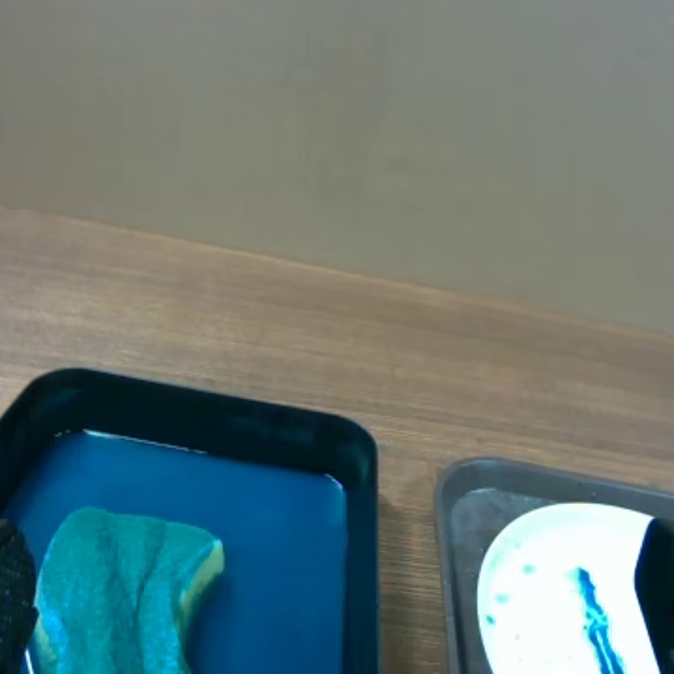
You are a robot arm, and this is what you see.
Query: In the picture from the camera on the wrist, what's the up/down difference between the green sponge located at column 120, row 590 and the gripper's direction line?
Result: 115 millimetres down.
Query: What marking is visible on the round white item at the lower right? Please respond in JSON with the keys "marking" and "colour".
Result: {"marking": "streak with small spots", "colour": "blue"}
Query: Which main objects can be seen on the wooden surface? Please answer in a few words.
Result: Two trays, a sponge and a plate.
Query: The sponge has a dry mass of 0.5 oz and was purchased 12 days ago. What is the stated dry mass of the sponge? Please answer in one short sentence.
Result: The stated dry mass of the sponge is 0.5 oz.
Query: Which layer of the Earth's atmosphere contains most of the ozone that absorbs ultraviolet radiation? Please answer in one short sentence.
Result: The stratosphere contains most of the ozone that absorbs ultraviolet radiation.
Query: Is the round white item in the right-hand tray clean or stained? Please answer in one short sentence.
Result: The round white item is stained.
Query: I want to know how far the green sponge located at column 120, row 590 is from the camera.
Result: Approximately 230 millimetres.
